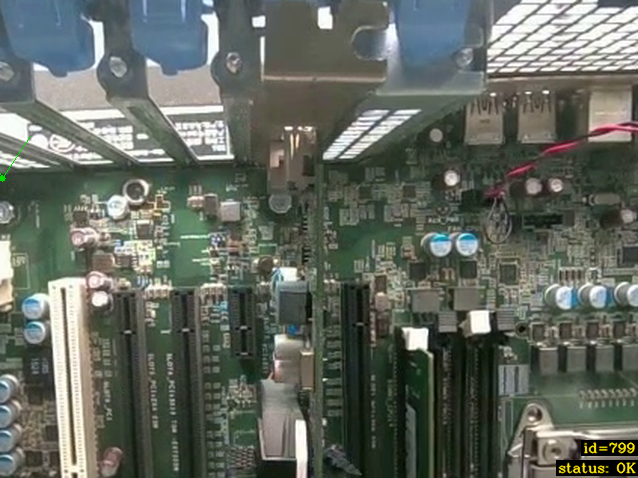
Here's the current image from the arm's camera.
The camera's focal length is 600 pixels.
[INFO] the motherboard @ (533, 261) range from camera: 22.6 cm.
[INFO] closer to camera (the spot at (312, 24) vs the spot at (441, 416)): The spot at (312, 24).
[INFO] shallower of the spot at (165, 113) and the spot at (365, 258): The spot at (165, 113).
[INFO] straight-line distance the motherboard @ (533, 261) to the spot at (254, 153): 11.2 cm.
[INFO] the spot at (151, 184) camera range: 21.1 cm.
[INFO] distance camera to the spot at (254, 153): 18.8 cm.
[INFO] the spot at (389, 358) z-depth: 22.0 cm.
